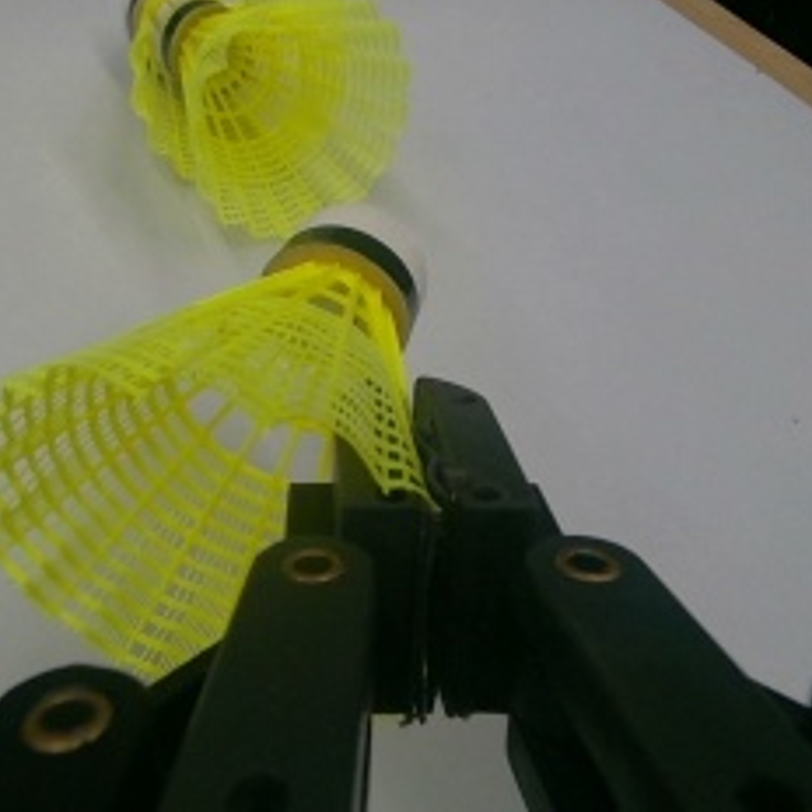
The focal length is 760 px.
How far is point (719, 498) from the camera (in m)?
0.189
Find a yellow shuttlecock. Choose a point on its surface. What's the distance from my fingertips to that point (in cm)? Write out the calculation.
Where the fingertips would meet: at (397, 450), depth ≈ 11.2 cm
Yellow shuttlecock: at (264, 54), depth ≈ 22.1 cm
Ahead = object depth - fingertip depth = 22.1 - 11.2 = 10.9 cm
Right of the fingertips ≈ -3.0 cm
Down from the fingertips ≈ -10.8 cm
Total distance = √(ahead² + right² + down²) = √(10.9² + (-3.0)² + (-10.8)²) = 15.6 cm
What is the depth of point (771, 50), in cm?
42.6
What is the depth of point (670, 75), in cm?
33.1
